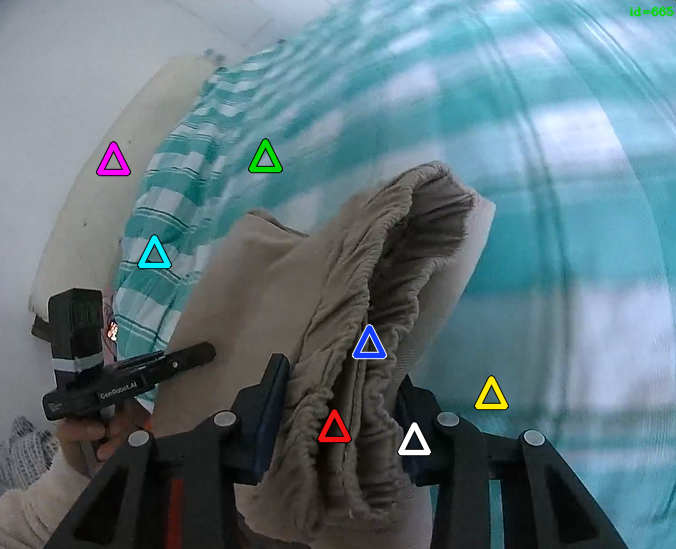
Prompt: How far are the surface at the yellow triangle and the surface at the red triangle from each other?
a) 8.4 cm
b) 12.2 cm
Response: b

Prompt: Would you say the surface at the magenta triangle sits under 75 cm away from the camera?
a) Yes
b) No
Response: b

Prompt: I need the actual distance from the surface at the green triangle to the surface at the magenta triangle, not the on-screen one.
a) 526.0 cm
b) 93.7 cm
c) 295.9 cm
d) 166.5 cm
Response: b

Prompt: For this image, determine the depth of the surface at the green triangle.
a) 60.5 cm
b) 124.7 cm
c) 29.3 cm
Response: a

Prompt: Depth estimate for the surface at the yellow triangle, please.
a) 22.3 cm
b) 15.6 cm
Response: b

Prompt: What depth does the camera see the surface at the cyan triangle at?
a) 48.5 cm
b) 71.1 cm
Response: b

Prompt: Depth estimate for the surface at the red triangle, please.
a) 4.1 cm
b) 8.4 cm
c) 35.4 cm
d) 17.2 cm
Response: b

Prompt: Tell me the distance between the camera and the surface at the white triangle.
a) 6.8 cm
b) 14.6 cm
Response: a

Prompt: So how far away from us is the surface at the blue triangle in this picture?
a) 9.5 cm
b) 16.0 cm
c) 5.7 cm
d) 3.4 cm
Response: a

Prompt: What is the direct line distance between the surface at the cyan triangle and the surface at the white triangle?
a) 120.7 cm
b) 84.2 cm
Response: b

